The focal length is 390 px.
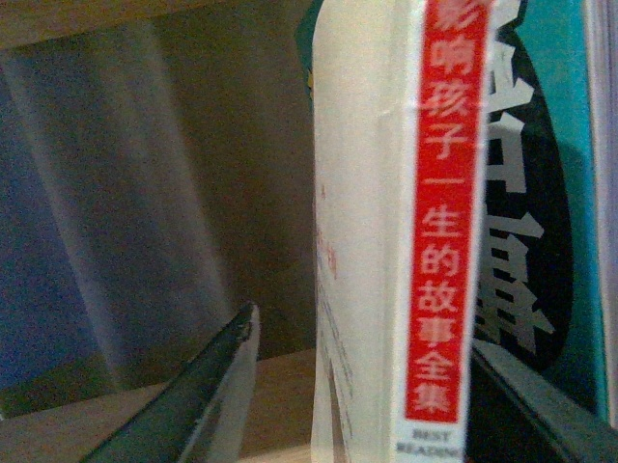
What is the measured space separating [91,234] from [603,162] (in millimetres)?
453

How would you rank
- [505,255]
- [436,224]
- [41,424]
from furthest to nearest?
[41,424]
[505,255]
[436,224]

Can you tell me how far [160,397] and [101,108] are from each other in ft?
1.337

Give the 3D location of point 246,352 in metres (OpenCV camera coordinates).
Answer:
(-0.014, 0.027, 0.089)

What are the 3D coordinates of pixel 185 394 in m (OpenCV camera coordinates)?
(-0.021, 0.027, 0.065)

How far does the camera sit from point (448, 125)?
0.062m

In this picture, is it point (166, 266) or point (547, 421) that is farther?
point (166, 266)

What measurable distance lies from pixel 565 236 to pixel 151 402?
8.2 centimetres

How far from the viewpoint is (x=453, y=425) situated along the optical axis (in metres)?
0.068

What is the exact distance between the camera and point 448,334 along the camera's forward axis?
6.6 cm

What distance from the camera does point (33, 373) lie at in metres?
0.437

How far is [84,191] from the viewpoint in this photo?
0.407 m

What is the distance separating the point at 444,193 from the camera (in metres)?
0.063

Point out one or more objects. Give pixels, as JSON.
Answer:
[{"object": "white book", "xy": [367, 192]}]

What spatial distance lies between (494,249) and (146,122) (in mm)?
391

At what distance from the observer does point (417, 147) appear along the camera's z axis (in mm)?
64

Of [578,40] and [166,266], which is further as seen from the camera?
[166,266]

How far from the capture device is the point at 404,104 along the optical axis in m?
0.064
